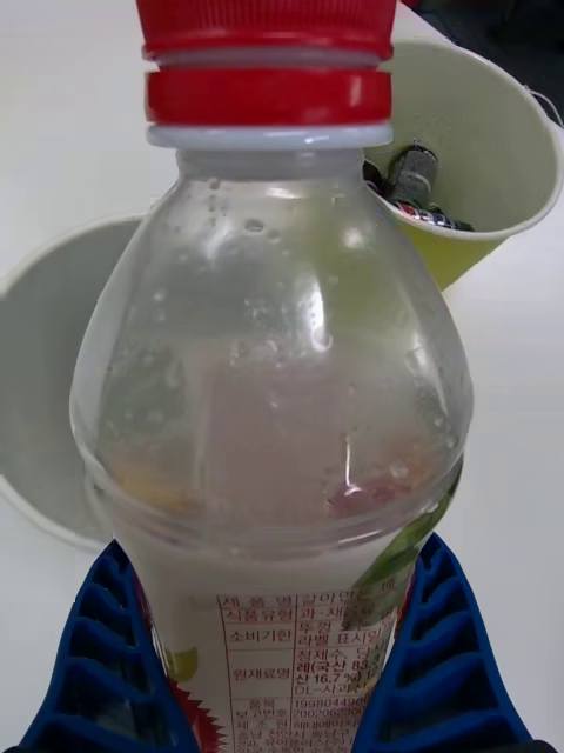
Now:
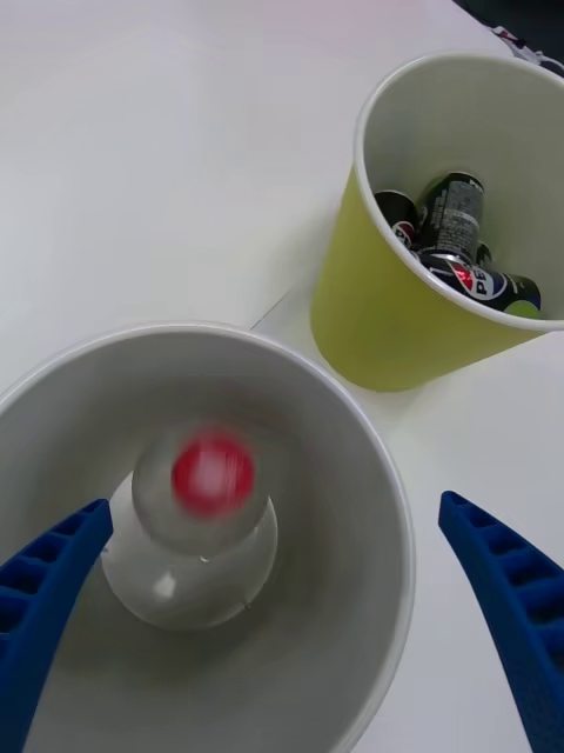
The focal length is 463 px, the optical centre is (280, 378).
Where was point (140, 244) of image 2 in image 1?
[147, 205]
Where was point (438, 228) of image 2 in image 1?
[394, 184]
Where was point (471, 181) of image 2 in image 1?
[426, 151]
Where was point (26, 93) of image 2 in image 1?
[55, 79]
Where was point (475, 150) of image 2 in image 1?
[428, 124]
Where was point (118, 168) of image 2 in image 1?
[131, 143]
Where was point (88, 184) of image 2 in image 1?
[105, 154]
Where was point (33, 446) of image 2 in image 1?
[56, 305]
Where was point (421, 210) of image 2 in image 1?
[384, 175]
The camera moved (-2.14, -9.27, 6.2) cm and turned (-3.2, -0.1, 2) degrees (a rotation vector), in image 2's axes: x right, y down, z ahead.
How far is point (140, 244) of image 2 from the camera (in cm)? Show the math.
In image 1: (147, 205)
Lens distortion: small
With the camera's turn undone = (147, 205) rotated by (3.2, 0.1, -2) degrees = (138, 180)
Shift in y = 180 - 244 = -64 px
Pixels from centre = 180 - 378 = -198 px
Depth = (focal length * move down - pixels from centre * move ahead) / shift = (463 * (-9.27) - (-198) * 6.2) / (-64) = (-4292.01 - (-1227.6)) / (-64) = -3064.41 / (-64) = 47.9 cm
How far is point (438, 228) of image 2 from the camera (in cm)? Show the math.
In image 1: (394, 184)
Lens distortion: small
With the camera's turn undone = (394, 184) rotated by (3.2, 0.1, -2) degrees = (390, 149)
Shift in y = 149 - 228 = -79 px
Pixels from centre = 149 - 378 = -229 px
Depth = (focal length * move down - pixels from centre * move ahead) / shift = (463 * (-9.27) - (-229) * 6.2) / (-79) = (-4292.01 - (-1419.8)) / (-79) = -2872.21 / (-79) = 36.4 cm
